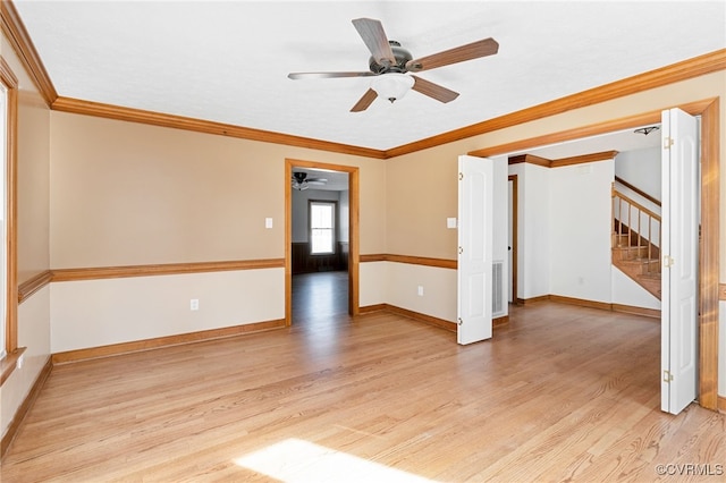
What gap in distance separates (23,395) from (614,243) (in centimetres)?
707

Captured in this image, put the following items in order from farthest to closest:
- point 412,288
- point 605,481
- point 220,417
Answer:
point 412,288, point 220,417, point 605,481

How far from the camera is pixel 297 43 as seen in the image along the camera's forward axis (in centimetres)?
229

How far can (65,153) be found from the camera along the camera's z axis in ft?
11.0

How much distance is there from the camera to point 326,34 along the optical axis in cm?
219

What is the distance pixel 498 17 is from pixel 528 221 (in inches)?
184

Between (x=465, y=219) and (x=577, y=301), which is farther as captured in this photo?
(x=577, y=301)

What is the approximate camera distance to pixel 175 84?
2.95 m

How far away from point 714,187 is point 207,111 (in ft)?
13.8

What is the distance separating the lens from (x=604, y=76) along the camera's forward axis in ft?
9.09

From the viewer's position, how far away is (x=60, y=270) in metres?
3.35

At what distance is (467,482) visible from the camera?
178 cm

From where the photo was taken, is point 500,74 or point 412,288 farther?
point 412,288

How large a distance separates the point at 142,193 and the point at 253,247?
4.25 ft

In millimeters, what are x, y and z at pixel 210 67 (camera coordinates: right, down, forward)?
(-1113, -1270, 2627)

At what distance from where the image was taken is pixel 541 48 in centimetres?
236

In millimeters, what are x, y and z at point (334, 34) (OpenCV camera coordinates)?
(-176, -1260, 2191)

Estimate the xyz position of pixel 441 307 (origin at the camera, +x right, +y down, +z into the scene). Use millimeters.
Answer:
(1019, 858, 4656)

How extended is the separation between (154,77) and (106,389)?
2.46 metres

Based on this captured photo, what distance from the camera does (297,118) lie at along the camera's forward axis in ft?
12.5

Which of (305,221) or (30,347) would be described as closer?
(30,347)

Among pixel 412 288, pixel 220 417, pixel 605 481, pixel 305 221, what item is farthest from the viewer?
pixel 305 221

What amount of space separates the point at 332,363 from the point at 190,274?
191cm
